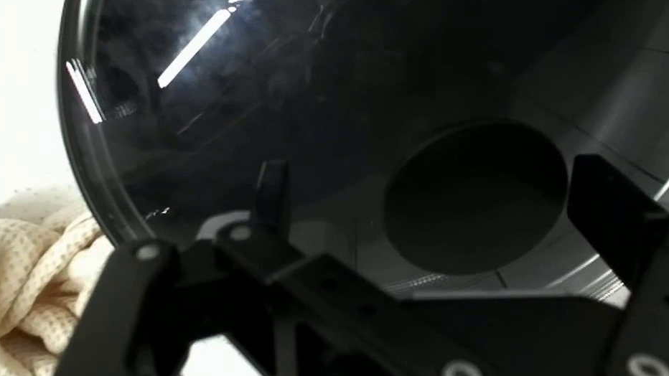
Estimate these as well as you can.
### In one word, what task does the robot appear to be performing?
Grasping

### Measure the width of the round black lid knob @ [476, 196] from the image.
Roughly 5.7 centimeters

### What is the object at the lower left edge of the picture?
A bunched cream-coloured cloth

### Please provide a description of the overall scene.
A dark, glossy, curved surface with a rounded black knob-like part fills most of the view, and bright reflections appear on it. Black gripper parts extend across the lower portion and the right side of the image. A cream-coloured textured cloth lies on a white surface at the left.

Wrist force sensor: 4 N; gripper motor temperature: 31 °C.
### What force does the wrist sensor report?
The wrist sensor reports a force of 4 N.

